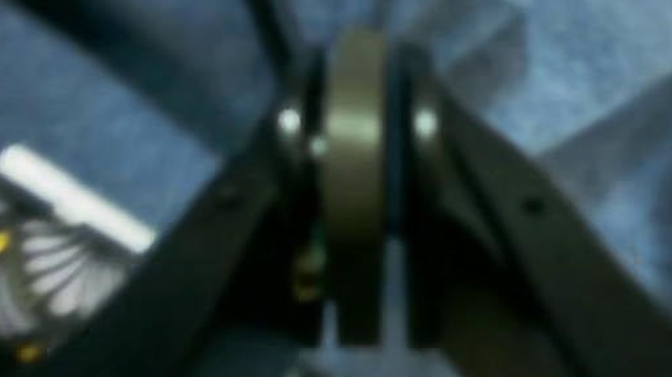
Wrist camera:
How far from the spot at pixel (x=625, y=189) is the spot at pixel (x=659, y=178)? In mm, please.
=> 9 mm
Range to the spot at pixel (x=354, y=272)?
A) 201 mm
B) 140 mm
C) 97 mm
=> C
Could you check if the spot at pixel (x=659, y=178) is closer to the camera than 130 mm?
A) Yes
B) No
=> B
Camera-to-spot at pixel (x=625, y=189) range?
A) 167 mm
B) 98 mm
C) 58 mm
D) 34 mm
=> A
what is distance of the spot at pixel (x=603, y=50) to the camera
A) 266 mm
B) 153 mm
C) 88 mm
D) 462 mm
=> B
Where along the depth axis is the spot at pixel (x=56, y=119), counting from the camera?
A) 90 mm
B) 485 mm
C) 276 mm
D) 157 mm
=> D
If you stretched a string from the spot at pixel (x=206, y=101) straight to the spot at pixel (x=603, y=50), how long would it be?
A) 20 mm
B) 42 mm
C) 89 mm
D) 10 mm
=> C
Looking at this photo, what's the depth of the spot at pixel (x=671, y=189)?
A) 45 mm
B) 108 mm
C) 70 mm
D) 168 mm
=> D
